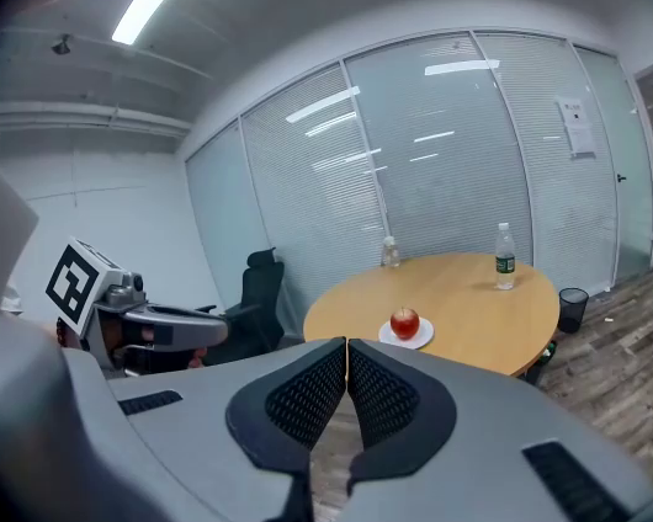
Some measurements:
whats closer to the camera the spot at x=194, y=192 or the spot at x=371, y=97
the spot at x=371, y=97

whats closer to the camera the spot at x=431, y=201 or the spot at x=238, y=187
the spot at x=431, y=201

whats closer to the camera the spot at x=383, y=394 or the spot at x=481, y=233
the spot at x=383, y=394

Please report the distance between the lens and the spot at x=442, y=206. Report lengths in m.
1.044 meters

